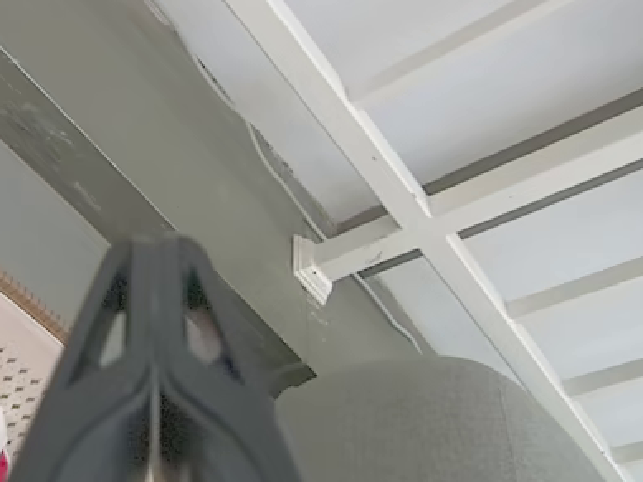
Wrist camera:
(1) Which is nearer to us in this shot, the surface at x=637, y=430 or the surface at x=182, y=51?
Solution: the surface at x=182, y=51
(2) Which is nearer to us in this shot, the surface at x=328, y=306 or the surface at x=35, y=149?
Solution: the surface at x=35, y=149
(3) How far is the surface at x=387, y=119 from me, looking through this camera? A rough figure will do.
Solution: around 1193 mm
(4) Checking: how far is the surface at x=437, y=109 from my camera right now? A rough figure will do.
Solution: around 1186 mm
